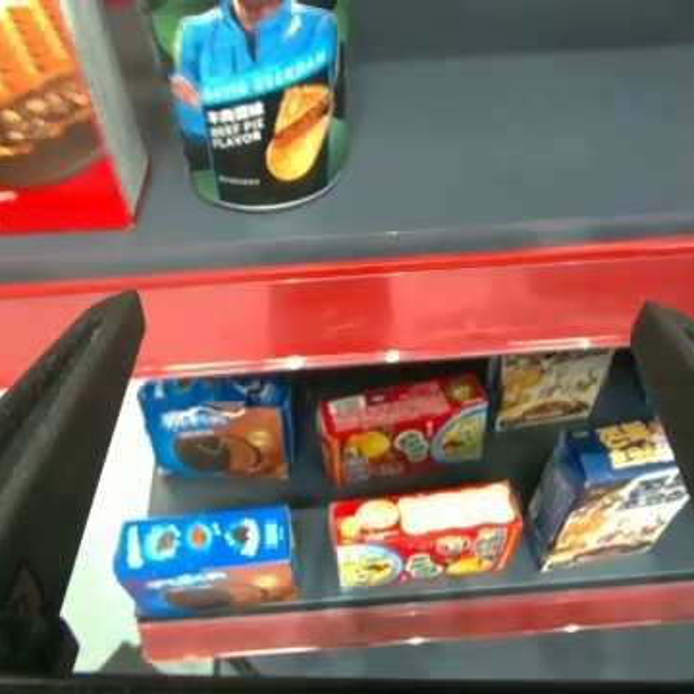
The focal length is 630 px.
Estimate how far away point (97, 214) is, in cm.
24.1
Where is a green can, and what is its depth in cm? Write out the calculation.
Position in the image: (261, 97)
Edges: (174, 105), (344, 105)
Apparent span = 344 − 174 = 170 px
Real span ≈ 6.1 cm
Depth = focal length × real span ÷ apparent span = 630 × 6.1 ÷ 170 = 22.6 cm
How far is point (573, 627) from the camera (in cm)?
54.3
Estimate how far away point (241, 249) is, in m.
0.24
